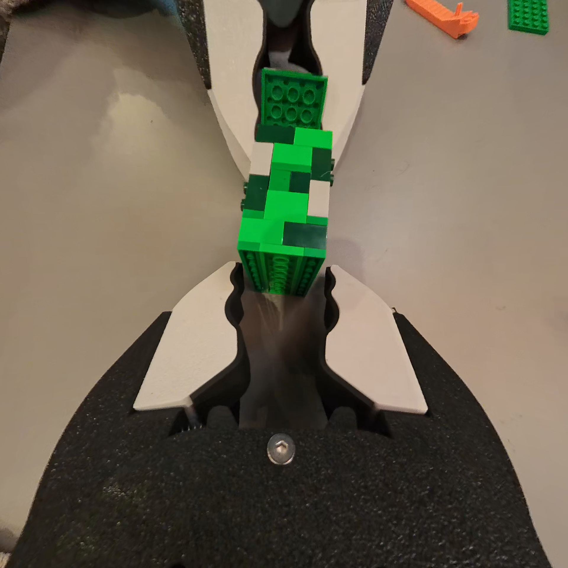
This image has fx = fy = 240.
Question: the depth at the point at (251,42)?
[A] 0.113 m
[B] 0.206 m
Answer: A

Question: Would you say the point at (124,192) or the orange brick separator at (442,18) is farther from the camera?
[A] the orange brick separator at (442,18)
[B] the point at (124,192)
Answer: A

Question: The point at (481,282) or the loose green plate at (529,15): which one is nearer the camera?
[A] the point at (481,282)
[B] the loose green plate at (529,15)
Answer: A

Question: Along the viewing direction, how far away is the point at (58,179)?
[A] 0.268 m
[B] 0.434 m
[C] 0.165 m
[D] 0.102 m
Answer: C

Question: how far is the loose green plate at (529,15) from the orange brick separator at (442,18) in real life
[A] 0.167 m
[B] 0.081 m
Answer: B

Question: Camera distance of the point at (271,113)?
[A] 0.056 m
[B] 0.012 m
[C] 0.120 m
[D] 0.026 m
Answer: C

